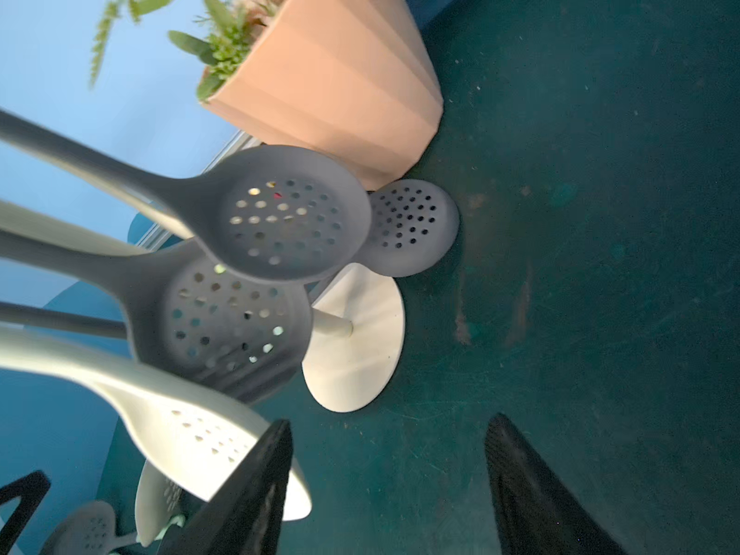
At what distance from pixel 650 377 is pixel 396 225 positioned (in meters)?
0.197

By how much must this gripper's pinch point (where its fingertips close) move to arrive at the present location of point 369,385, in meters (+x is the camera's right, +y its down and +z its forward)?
(-0.008, 0.044, 0.188)

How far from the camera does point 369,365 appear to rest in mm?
291

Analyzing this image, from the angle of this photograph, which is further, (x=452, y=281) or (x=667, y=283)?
(x=452, y=281)

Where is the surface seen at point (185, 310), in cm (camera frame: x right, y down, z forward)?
(-11.6, 1.8, 20.1)

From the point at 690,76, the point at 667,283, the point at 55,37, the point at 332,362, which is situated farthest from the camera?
the point at 55,37

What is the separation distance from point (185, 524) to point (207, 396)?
1.172ft

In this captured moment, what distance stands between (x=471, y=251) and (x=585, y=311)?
0.309 ft

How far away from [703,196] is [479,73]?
0.760ft

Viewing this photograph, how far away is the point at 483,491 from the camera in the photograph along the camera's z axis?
0.674ft

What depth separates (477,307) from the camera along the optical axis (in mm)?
246

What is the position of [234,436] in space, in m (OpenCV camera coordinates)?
(-0.069, 0.075, 0.165)

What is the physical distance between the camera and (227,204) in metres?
0.192

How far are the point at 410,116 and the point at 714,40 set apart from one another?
0.217 m

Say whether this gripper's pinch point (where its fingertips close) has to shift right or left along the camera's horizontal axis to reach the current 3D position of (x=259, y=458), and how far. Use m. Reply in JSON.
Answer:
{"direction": "left", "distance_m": 0.034}

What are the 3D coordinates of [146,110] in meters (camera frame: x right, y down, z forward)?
(-0.363, -0.254, 0.503)

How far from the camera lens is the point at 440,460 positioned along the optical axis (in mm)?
229

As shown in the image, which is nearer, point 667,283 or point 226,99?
point 667,283

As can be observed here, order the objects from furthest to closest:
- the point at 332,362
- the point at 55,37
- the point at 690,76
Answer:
the point at 55,37, the point at 332,362, the point at 690,76

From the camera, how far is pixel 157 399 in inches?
6.07

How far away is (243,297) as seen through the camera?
0.685 feet

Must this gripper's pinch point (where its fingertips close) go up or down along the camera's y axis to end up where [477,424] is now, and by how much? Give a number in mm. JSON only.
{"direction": "down", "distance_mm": 49}

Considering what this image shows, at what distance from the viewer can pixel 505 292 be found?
0.235 metres

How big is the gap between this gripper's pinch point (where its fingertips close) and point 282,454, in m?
0.033

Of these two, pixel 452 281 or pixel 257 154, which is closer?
pixel 257 154

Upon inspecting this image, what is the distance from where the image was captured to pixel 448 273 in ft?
0.892

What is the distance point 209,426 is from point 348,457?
14.4cm
